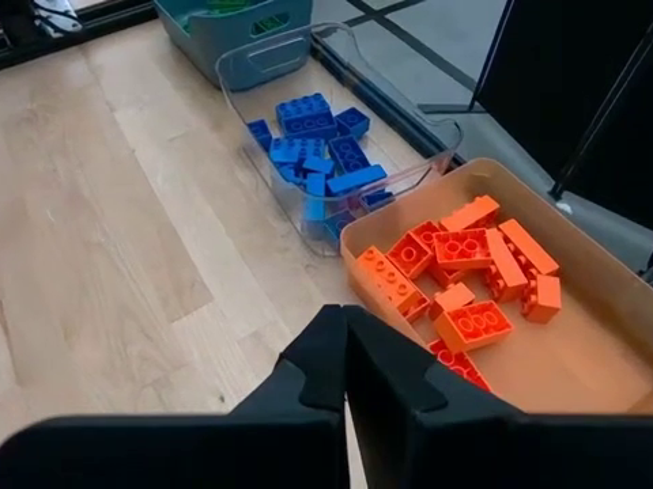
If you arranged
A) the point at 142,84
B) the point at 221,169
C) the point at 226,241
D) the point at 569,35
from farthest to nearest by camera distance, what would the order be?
the point at 569,35, the point at 142,84, the point at 221,169, the point at 226,241

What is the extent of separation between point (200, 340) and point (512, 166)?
1.568 meters

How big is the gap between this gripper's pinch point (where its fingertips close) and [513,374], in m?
0.330

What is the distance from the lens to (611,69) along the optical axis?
124.4 cm

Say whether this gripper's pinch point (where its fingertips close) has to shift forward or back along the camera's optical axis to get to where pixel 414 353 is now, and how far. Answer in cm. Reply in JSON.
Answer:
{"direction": "back", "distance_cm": 3.0}

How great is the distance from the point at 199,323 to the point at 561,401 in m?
0.323

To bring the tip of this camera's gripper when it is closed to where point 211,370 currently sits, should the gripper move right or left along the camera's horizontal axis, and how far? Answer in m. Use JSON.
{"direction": "left", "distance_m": 0.108}

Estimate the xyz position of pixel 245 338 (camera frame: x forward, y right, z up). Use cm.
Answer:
(40.8, -7.6, -8.8)

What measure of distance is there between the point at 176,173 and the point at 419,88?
5.487 feet

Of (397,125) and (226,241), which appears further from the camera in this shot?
(397,125)

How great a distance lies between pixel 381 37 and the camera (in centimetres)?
221.5

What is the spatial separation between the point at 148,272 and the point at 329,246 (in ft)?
0.623

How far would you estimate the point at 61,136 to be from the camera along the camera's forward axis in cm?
56.9

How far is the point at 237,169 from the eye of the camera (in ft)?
1.747

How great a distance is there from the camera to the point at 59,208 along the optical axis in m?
0.496

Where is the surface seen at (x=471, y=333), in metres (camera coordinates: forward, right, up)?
(0.380, 0.122, -0.076)

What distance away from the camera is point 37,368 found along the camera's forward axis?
0.388 m

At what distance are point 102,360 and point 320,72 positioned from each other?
47.5 cm

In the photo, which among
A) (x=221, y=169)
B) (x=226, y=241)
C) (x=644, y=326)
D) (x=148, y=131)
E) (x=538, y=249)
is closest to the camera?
(x=644, y=326)

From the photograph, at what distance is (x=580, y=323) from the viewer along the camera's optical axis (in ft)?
1.347

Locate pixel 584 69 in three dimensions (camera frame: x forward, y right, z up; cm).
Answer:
(131.8, 74.7, 50.8)

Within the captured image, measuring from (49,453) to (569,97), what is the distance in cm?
163.9

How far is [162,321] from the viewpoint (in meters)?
0.417

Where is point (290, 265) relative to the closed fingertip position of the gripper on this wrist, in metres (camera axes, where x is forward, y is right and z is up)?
(0.345, -0.042, -0.003)

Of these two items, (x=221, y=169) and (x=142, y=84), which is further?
(x=142, y=84)

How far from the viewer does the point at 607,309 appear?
1.313 feet

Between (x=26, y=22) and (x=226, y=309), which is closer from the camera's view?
(x=226, y=309)
